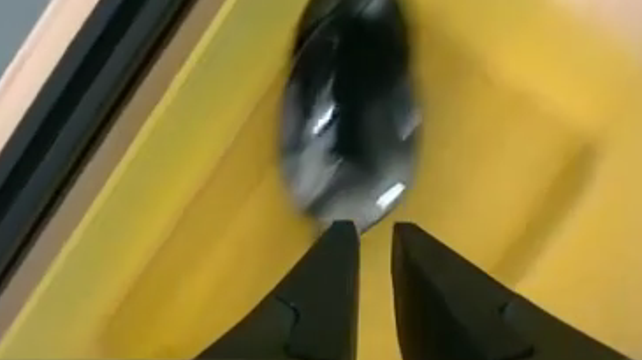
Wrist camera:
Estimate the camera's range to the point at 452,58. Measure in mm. 186 mm
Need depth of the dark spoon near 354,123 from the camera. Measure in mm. 176 mm
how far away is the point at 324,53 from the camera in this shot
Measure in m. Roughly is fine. 0.18 m
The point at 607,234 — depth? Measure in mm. 191 mm
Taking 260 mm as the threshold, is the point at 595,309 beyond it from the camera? no
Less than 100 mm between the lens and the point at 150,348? no
